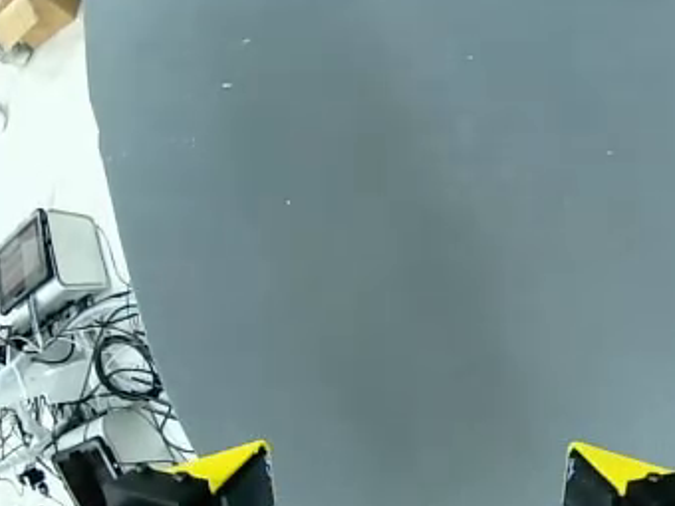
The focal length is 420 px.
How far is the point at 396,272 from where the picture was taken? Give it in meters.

The distance from the camera to the point at 396,272 is 0.30 m.

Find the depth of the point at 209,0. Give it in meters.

Along the camera's viewing axis, the point at 209,0 is 0.35 m out.

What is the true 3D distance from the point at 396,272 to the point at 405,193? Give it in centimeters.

The straight-line distance between the point at 396,272 and the point at 405,193 is 6 cm.

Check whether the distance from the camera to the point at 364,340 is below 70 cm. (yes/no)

Yes.

